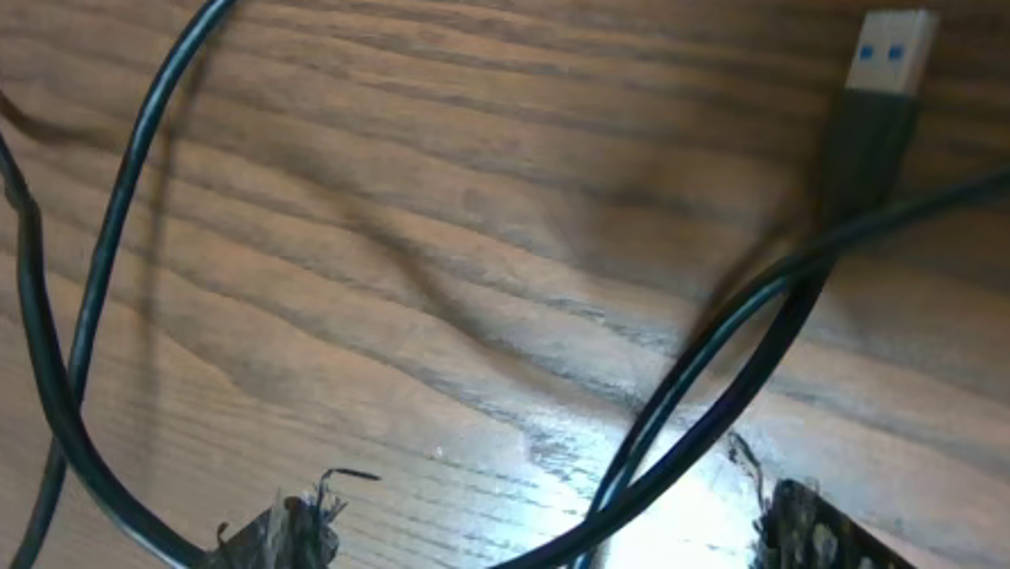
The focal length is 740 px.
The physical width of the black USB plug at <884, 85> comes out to 1.3cm.
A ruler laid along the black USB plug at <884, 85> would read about 3.6cm.
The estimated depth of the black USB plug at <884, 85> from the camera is 12.2cm.
